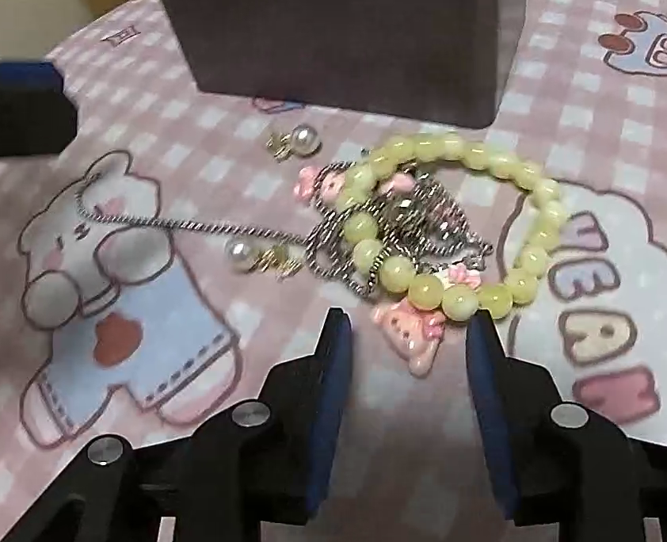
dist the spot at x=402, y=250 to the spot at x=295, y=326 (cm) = 3.8
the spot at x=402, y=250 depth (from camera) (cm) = 13.9
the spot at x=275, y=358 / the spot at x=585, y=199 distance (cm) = 10.7
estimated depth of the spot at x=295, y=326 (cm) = 14.0
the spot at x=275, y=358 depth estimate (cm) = 13.6
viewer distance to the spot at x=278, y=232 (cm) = 16.0
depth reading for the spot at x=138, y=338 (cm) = 14.9
